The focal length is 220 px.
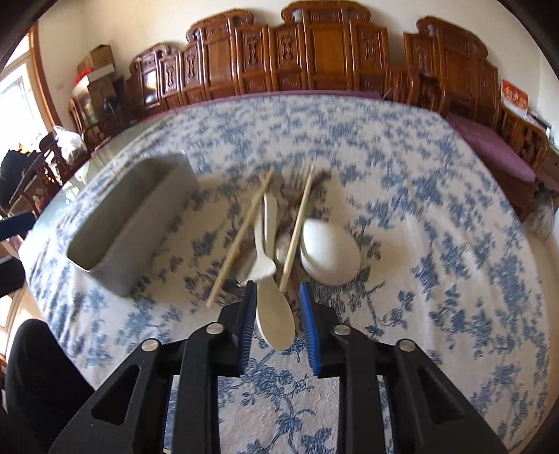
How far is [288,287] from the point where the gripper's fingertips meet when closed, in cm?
5.2

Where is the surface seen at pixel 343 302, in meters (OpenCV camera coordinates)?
(0.053, 0.055, 0.166)

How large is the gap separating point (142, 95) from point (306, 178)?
1964 millimetres

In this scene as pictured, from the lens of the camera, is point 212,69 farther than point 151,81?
No

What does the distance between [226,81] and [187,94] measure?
34.7 centimetres

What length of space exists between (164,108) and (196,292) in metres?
1.799

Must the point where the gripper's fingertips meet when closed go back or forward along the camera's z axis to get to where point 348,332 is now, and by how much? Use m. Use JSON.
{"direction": "back", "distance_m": 0.052}

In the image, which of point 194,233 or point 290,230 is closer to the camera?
point 290,230

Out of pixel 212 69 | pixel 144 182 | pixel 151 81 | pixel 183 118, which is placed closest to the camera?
pixel 144 182

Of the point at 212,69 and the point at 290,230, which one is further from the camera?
the point at 212,69

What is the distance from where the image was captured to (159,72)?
114.7 cm

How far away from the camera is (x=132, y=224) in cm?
18.7

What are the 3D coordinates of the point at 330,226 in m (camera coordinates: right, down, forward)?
(0.047, -0.009, 0.191)

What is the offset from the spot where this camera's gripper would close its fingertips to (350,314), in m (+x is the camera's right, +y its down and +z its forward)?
(0.057, 0.027, 0.029)

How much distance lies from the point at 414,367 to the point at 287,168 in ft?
0.937

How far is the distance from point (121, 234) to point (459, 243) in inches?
14.32

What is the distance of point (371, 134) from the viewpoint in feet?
1.155

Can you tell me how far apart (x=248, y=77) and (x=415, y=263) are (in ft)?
4.612

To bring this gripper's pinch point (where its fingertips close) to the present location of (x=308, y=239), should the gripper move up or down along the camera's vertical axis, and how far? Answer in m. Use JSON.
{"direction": "up", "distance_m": 0.033}

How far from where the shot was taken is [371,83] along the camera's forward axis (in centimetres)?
91.0

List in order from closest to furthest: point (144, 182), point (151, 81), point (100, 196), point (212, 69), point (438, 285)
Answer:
point (438, 285) → point (144, 182) → point (100, 196) → point (212, 69) → point (151, 81)

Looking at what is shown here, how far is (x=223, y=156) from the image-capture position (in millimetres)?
351

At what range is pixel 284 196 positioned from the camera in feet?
0.839

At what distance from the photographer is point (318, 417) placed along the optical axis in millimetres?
109

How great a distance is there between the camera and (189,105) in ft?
4.223

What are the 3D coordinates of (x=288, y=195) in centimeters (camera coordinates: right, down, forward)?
(1.3, -4.8, 25.5)

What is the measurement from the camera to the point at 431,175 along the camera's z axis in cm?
26.0
